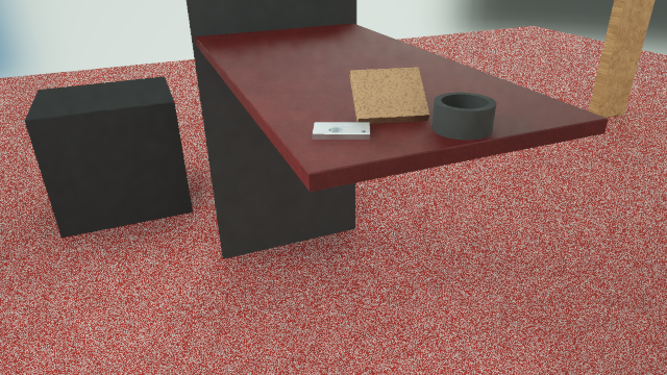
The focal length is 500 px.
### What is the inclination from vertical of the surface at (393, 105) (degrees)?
55

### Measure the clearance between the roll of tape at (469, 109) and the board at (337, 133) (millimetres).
105

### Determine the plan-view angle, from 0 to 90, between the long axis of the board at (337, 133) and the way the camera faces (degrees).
87

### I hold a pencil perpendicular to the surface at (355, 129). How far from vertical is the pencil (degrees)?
2

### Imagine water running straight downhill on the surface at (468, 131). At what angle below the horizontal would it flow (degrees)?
90

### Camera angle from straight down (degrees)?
62

